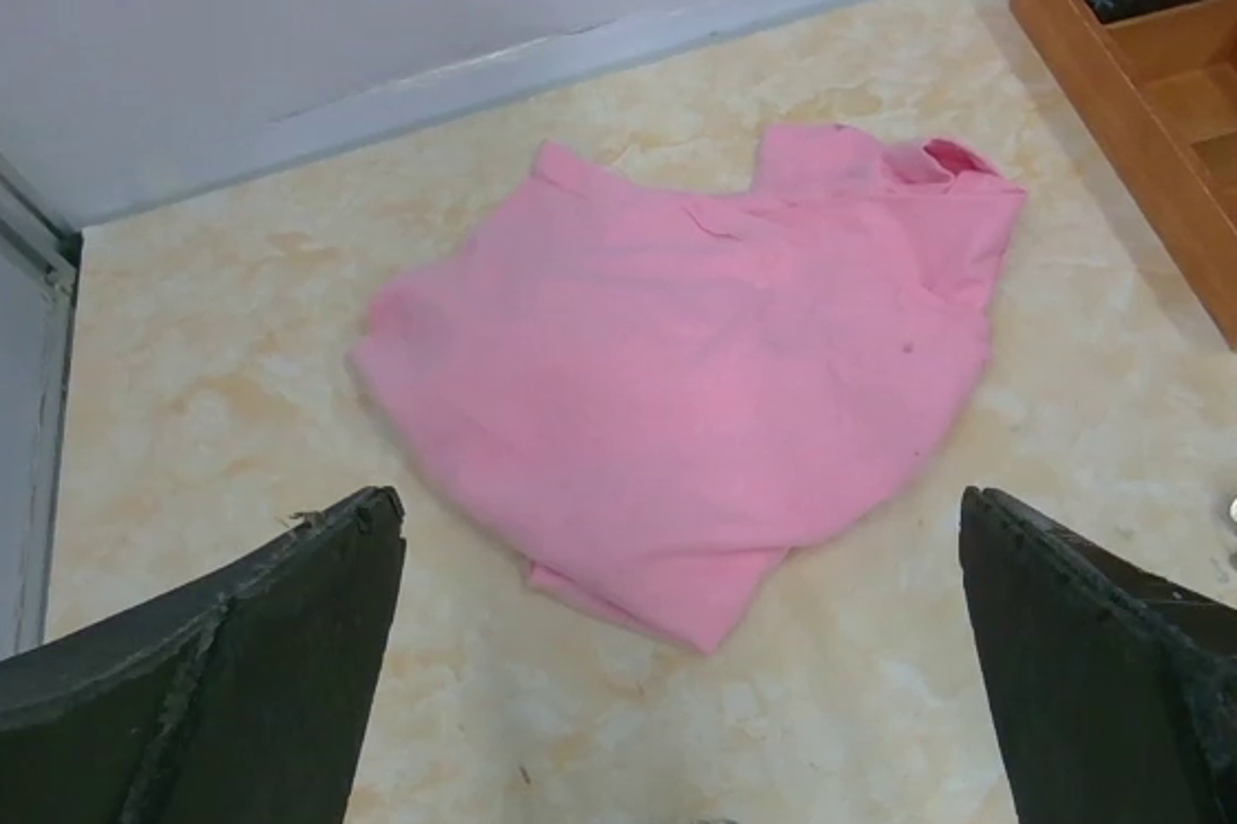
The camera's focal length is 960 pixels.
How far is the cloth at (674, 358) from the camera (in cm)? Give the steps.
Physical span ≈ 26.6 cm
Edge pixels: (485, 527), (919, 141)
Span in pixels = √((919 - 485)² + (527 - 141)²) = 581 px
Distance from the camera = focal length · physical span / span in pixels = 960 · 26.6 / 581 = 44.0 cm
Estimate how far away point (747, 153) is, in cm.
53.8
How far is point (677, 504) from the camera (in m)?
0.394
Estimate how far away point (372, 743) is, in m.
0.394
